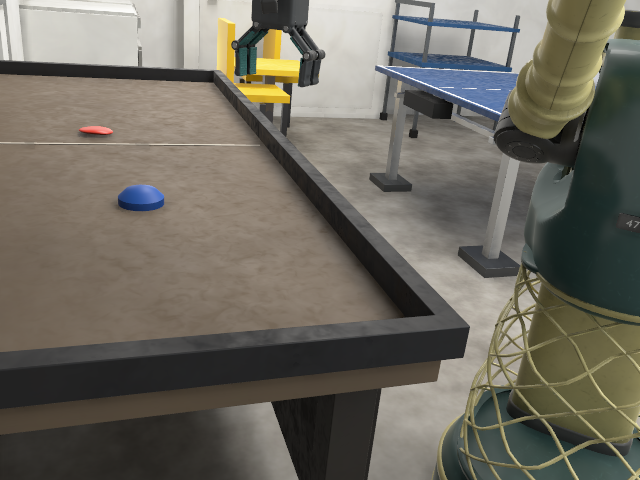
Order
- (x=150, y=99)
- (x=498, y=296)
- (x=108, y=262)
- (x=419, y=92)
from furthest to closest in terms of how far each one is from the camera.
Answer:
(x=419, y=92)
(x=498, y=296)
(x=150, y=99)
(x=108, y=262)

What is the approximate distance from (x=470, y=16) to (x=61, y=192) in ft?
19.24

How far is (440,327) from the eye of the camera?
78.2 cm

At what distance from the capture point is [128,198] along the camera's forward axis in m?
1.19

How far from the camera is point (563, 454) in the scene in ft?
4.07

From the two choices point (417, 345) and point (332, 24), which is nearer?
point (417, 345)

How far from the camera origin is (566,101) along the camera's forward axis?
3.351ft

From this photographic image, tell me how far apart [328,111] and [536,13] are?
8.386 ft

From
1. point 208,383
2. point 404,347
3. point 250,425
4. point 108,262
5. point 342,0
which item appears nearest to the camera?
point 208,383

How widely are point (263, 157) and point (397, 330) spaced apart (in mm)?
951

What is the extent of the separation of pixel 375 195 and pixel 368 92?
2.40 metres

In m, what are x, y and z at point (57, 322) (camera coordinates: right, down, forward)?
(-0.347, 0.109, 0.805)

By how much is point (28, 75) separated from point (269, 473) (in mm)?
1807

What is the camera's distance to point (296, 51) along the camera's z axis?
5.61 metres

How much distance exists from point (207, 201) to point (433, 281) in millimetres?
1730

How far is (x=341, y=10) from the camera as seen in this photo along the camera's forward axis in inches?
219.91

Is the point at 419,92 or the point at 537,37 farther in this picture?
the point at 537,37

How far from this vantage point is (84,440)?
1.69m

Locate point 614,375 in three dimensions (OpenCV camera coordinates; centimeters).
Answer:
(69.0, 31.7, 142.5)

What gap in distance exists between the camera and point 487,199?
401.4 cm

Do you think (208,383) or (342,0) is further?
(342,0)

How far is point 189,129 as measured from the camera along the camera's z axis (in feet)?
6.01

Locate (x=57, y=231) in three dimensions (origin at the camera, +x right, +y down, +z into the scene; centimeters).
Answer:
(-46.2, -1.5, 107.0)
